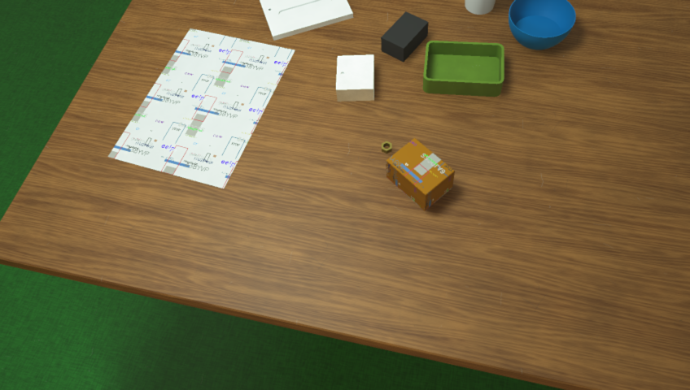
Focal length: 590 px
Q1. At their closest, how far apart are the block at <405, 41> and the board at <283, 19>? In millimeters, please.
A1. 91 millimetres

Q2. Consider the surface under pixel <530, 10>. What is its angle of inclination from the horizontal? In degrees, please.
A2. 62°

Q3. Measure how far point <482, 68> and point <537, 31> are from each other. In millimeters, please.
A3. 128 millimetres

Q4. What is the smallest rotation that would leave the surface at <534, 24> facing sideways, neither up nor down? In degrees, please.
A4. 90°

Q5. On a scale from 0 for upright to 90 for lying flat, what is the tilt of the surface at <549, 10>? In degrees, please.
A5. 25°

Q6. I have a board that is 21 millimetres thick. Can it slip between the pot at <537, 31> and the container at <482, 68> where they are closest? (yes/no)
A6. yes

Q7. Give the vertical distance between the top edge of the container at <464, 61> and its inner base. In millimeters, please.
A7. 28 millimetres

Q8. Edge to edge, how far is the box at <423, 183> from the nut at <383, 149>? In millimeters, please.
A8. 29 millimetres

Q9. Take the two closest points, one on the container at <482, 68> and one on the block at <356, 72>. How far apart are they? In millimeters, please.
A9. 80 millimetres

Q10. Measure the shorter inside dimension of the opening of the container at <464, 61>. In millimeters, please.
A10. 79 millimetres

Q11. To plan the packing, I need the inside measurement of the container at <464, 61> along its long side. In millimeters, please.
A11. 118 millimetres

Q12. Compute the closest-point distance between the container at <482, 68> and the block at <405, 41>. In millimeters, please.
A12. 25 millimetres

